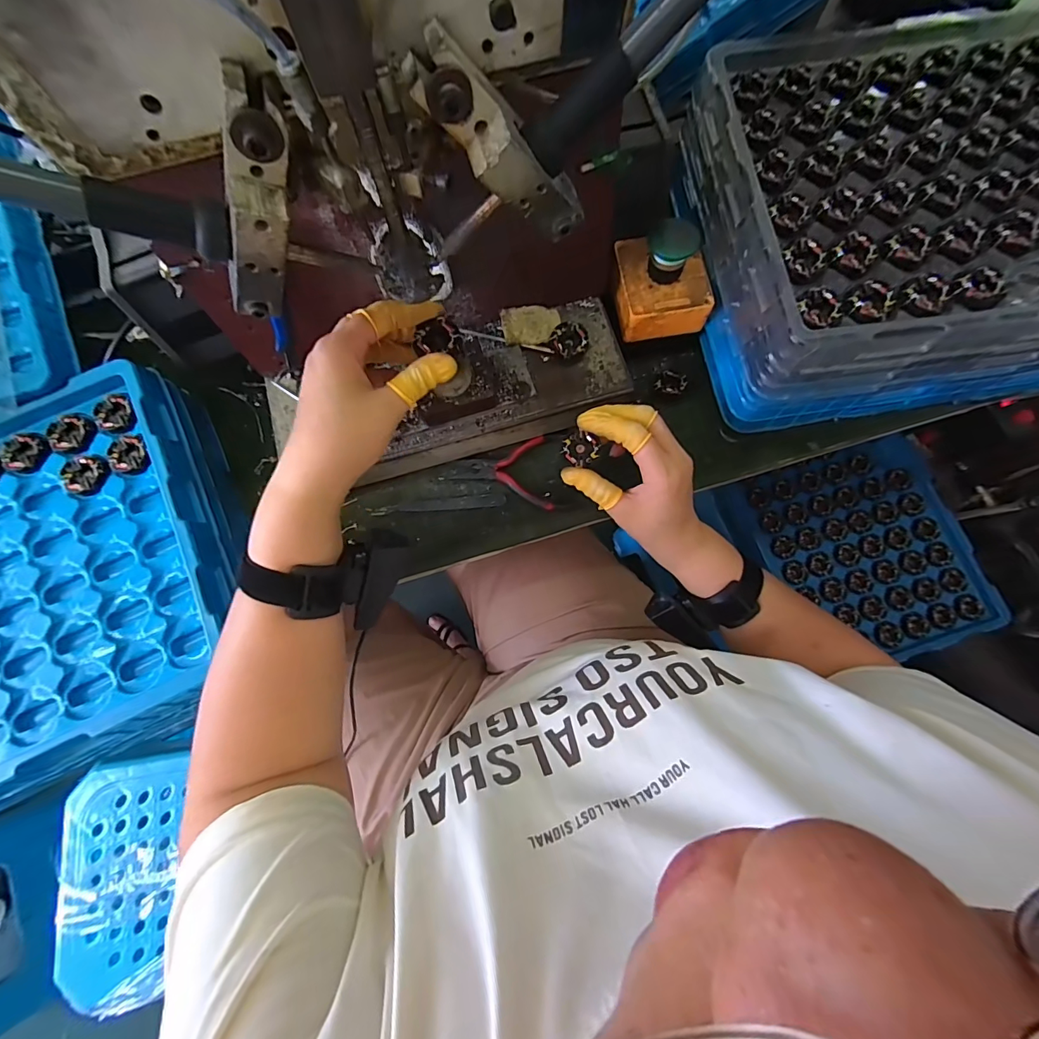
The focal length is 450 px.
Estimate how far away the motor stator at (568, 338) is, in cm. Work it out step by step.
Edge pixels: (547, 342), (589, 342)
True size across the line of sight ≈ 3.5 cm
Size in the image = 589 - 547 = 42 px
Depth = focal length × true size / size in the image = 450 × 3.5 / 42 = 37.5 cm
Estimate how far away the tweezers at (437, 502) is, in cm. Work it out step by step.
Edge pixels: (370, 510), (506, 499)
True size across the line of sight ≈ 12.2 cm
Size in the image = √((506 - 370)² + (510 - 499)²) = 136 px
Depth = focal length × true size / size in the image = 450 × 12.2 / 136 = 40.4 cm
